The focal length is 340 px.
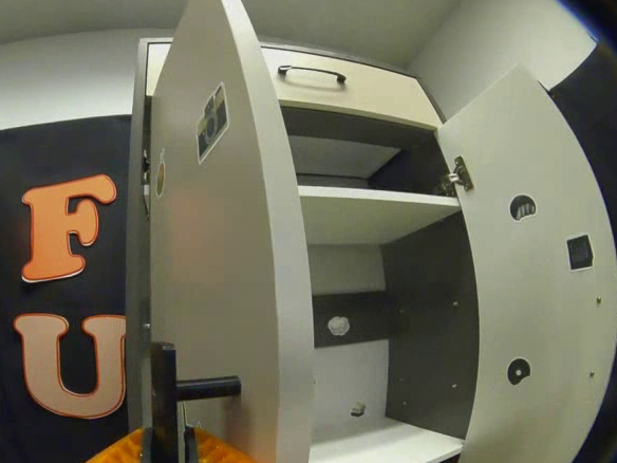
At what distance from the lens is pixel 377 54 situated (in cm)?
215.1

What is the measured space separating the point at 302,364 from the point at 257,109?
0.112m

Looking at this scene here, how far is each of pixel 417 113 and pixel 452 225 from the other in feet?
0.695

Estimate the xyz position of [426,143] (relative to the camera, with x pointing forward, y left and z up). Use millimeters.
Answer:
(593, -235, 182)

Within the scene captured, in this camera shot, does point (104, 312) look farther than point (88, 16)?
No

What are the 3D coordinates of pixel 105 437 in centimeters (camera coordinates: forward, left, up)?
(55.0, 42.7, -56.2)

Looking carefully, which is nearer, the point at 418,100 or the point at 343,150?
the point at 418,100

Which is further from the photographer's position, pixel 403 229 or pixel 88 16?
pixel 88 16

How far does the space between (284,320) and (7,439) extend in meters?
0.964

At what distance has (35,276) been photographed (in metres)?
0.597

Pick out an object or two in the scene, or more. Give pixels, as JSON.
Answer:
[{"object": "cabinet", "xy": [375, 214]}]

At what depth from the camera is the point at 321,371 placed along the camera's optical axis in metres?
0.668

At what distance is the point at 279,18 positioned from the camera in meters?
1.733

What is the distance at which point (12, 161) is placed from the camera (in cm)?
67.1

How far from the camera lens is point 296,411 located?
0.324 ft

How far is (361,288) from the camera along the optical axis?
745 mm

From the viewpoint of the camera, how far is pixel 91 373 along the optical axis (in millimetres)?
582

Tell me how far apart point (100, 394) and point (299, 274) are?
761 millimetres
